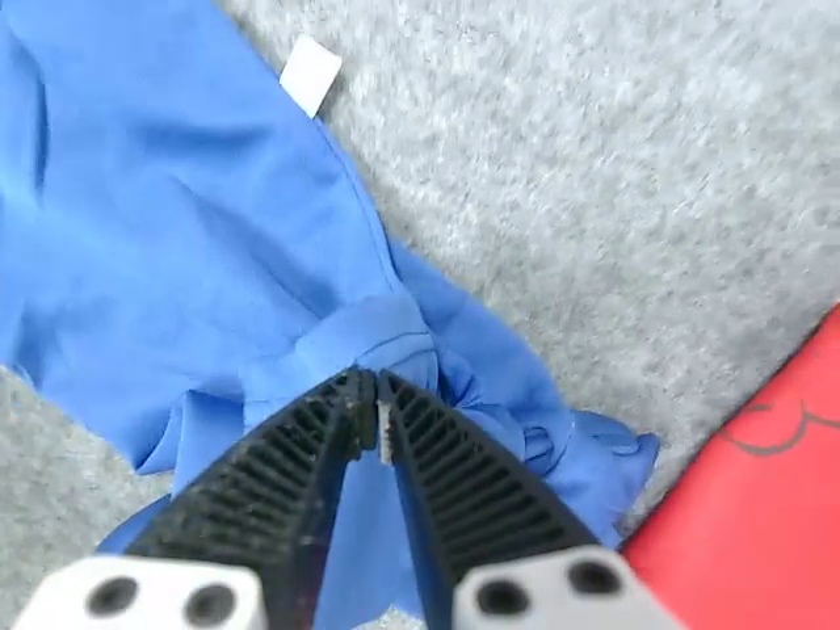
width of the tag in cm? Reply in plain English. The real-world width of the tag is close to 1.5 centimeters.
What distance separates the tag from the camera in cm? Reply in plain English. In camera coordinates, the tag has a depth of 18.2 centimeters.
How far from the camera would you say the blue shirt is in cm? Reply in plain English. Along the camera's viewing axis, the blue shirt is 18.6 centimeters out.
